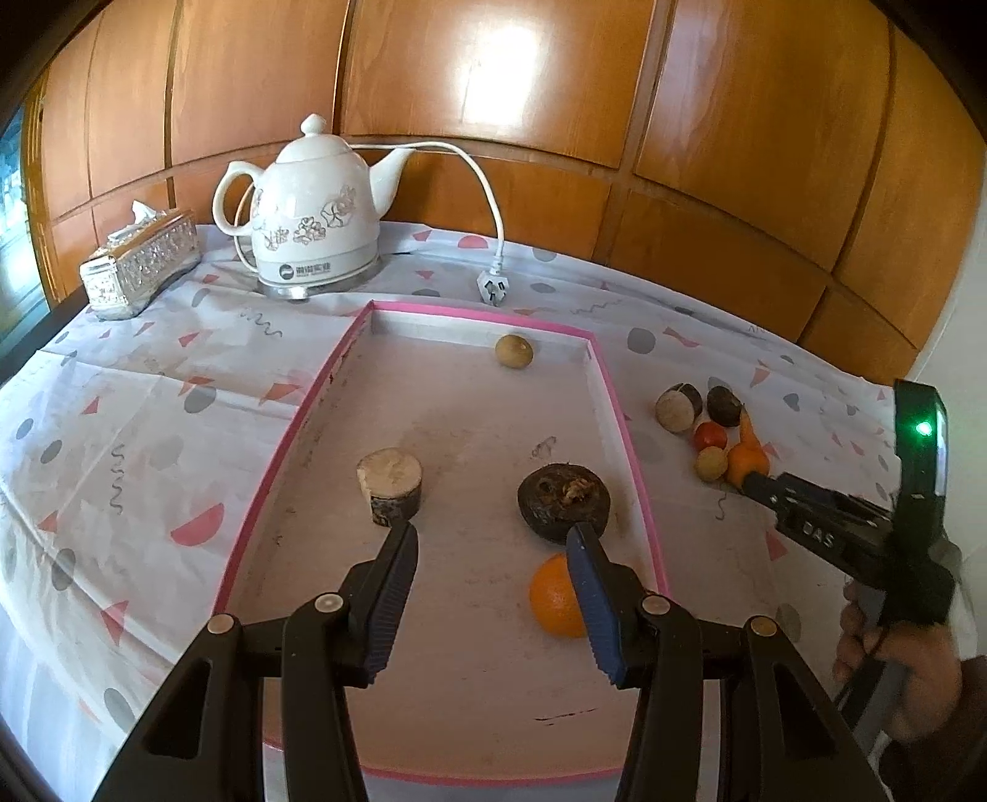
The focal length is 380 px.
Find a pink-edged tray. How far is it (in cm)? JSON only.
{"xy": [478, 697], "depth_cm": 13.0}
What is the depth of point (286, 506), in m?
0.176
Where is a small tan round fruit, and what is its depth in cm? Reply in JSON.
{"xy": [512, 349], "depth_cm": 28.1}
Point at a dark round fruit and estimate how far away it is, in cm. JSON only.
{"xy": [556, 496], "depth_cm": 18.3}
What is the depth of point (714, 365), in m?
0.358
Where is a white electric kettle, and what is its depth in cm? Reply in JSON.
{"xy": [320, 204], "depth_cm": 29.0}
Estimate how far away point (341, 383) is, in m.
0.245
